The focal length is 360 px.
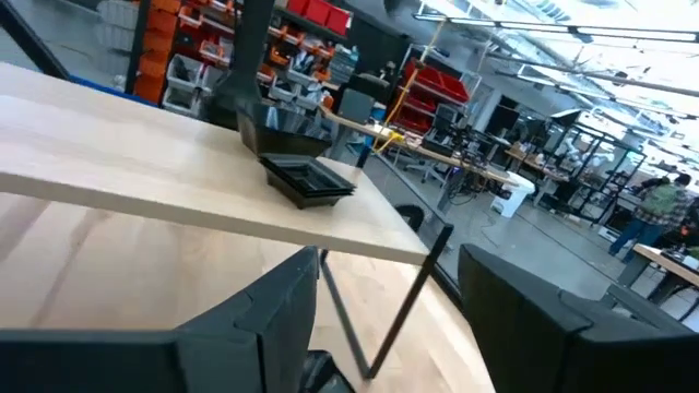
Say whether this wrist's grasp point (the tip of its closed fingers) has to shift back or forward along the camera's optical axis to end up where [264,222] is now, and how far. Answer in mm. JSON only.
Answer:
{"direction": "forward", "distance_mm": 130}

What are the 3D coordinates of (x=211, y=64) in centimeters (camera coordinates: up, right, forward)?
(75.8, -79.6, 199.8)

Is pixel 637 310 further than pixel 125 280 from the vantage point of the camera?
Yes

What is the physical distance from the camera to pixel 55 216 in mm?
382

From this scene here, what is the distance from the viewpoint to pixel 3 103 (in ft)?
0.819

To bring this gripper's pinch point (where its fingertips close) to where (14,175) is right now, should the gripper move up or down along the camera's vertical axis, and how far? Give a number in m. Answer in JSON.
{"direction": "up", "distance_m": 0.031}

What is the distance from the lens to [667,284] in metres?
2.193

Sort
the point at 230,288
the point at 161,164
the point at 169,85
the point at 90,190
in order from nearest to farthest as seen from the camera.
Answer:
1. the point at 90,190
2. the point at 161,164
3. the point at 230,288
4. the point at 169,85

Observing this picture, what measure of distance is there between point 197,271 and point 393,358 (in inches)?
9.40

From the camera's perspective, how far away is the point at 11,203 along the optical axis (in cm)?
37.4

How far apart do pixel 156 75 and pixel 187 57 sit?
29.7 cm

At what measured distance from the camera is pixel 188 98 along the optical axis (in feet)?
6.395

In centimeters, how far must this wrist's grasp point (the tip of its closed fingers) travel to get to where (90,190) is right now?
18.4

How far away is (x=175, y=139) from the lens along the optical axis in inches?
12.25

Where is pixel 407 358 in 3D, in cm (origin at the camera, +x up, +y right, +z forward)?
(-18.2, 6.4, 39.8)

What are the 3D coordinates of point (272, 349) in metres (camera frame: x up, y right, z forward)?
(-0.028, -0.014, 0.065)

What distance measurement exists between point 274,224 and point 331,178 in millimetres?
85

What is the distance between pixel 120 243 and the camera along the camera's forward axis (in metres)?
0.383

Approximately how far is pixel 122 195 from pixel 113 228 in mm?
242

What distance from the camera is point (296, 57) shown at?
2.017m

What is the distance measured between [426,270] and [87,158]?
0.861 feet

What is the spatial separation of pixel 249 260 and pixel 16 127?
0.268 metres

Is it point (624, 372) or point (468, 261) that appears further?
point (468, 261)

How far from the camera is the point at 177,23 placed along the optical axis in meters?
1.966

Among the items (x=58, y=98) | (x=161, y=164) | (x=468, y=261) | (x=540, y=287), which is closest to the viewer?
(x=540, y=287)

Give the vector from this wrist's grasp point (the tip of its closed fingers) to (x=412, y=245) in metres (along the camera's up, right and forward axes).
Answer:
(-0.022, 0.042, 0.194)

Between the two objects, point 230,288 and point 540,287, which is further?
point 230,288
